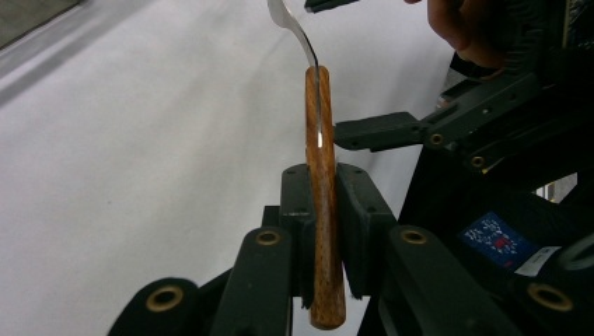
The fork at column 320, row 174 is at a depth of 3.8 in.
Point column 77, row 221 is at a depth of 5.6 in.
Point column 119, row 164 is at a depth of 6.3 in.
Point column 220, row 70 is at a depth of 7.9 in.
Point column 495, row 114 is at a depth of 5.0 in.
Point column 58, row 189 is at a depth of 5.8 in.
